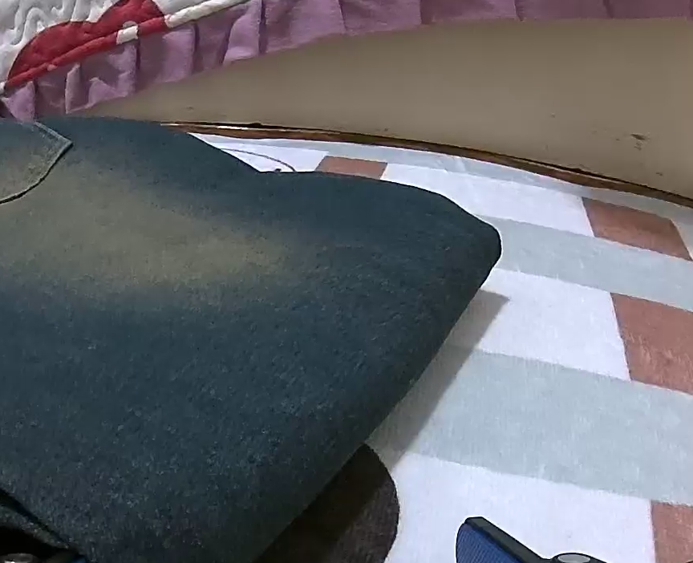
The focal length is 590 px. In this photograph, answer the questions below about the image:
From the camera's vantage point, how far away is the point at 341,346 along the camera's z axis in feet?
0.509

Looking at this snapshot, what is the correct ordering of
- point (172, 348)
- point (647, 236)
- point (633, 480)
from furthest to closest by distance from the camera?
point (647, 236) → point (633, 480) → point (172, 348)

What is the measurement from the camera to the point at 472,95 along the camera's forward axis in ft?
1.361

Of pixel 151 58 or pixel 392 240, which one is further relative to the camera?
pixel 151 58

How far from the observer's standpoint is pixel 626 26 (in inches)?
13.68

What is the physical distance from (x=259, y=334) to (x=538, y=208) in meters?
0.258

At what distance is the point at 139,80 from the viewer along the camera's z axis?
1.521 feet

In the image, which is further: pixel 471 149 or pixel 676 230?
pixel 471 149

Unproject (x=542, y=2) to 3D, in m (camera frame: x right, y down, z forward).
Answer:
(0.128, -0.186, 0.348)

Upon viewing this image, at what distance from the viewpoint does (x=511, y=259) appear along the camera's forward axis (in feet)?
0.982

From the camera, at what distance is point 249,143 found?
436mm

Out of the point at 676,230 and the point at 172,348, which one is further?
the point at 676,230

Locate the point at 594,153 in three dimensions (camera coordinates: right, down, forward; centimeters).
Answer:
(18.3, -10.0, 41.2)

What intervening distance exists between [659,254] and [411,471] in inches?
9.08

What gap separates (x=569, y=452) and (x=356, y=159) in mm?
275

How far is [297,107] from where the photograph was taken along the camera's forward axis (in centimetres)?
45.5

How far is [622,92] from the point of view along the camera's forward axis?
0.380 meters

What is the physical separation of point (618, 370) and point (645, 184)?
9.72 inches

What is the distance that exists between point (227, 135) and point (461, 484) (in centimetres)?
35.3

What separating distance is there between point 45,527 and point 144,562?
0.021 m

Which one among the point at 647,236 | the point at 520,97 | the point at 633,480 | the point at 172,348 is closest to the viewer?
the point at 172,348

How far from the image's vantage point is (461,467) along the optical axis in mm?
181

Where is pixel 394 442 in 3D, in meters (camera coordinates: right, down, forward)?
(0.016, 0.052, 0.190)
